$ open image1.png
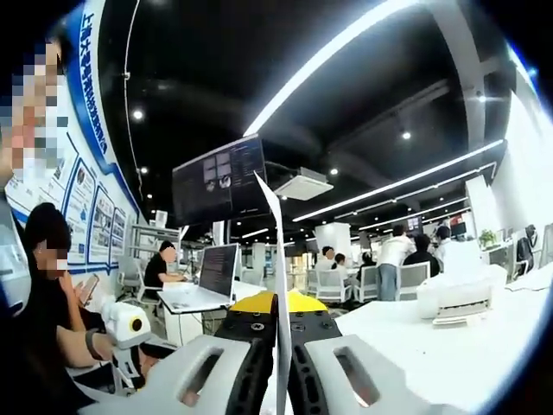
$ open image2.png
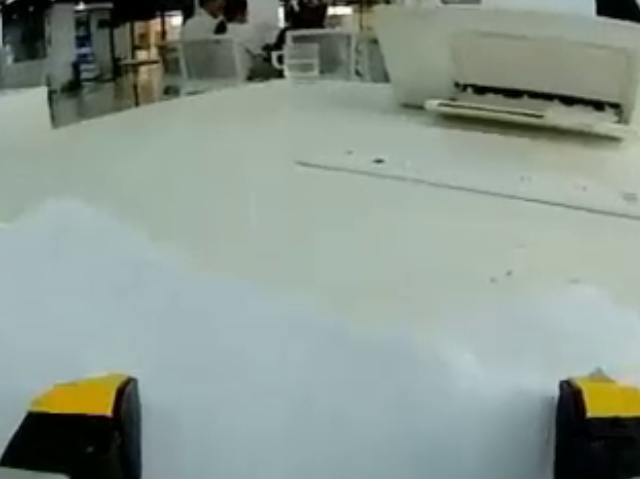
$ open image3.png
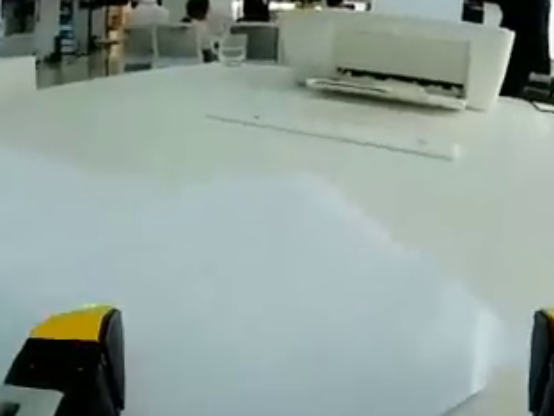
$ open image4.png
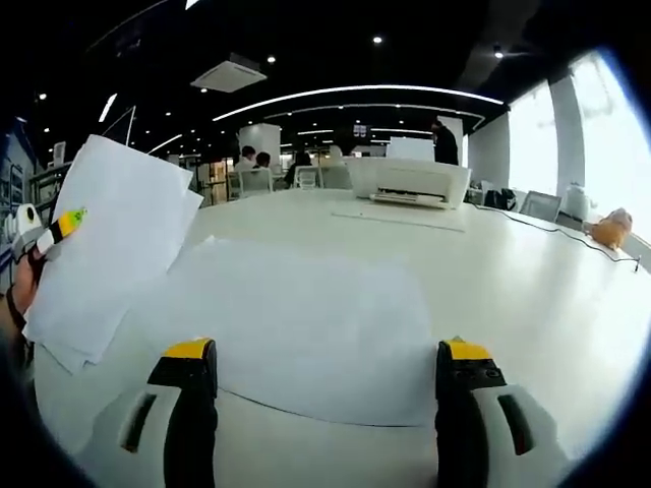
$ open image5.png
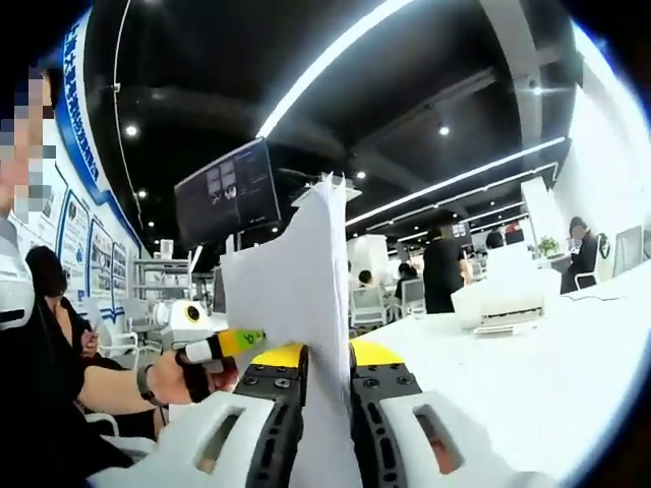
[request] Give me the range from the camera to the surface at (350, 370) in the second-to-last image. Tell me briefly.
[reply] About 10 cm.
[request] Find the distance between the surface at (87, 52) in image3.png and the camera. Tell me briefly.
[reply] It's 461 cm away.
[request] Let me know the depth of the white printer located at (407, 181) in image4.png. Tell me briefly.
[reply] About 67 cm.
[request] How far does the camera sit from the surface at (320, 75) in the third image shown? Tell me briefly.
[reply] Maybe 69 cm.
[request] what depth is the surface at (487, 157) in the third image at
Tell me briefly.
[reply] That's 34 cm.
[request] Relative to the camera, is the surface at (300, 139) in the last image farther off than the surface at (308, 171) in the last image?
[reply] no
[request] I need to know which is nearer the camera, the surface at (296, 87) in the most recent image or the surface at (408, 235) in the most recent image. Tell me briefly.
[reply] Closer: the surface at (296, 87) in the most recent image
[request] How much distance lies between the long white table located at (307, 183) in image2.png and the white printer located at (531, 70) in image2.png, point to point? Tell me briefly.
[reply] approx 40 cm
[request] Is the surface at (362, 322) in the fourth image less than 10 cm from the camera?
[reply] no
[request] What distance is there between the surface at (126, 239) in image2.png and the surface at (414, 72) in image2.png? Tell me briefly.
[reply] It's about 48 cm.
